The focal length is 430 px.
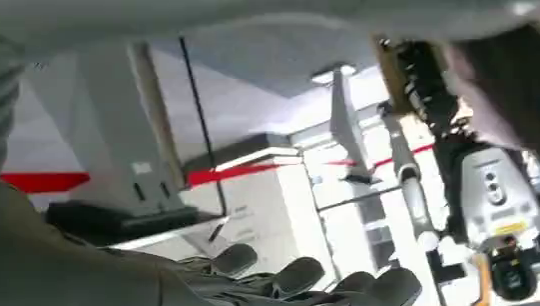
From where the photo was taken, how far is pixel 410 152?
1.78m

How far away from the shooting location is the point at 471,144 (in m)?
1.70

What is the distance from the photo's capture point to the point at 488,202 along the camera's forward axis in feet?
5.18

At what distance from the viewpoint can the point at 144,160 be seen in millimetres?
1101

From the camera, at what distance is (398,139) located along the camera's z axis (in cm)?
180.0

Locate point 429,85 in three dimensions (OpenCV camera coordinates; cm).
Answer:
(66.0, -27.7, 177.0)

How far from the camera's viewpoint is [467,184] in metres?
1.62

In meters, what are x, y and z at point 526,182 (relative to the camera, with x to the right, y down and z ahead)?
(0.972, 0.111, 1.582)

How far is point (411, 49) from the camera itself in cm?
184.3

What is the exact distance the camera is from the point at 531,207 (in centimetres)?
155.4

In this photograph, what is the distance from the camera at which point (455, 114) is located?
1686 mm
